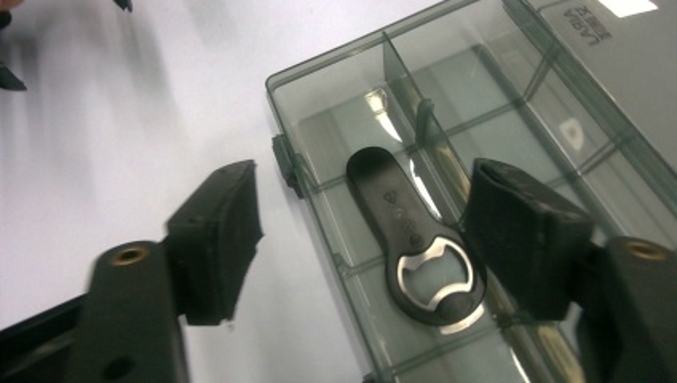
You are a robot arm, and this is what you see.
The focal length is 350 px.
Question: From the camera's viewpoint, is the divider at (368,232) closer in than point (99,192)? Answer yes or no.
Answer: yes

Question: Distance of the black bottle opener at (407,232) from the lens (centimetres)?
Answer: 17.0 centimetres

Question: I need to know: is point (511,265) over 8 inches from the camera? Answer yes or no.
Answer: no

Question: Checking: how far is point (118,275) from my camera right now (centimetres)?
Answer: 6.6 centimetres

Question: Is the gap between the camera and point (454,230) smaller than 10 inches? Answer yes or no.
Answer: yes

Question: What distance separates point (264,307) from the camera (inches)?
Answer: 6.9 inches

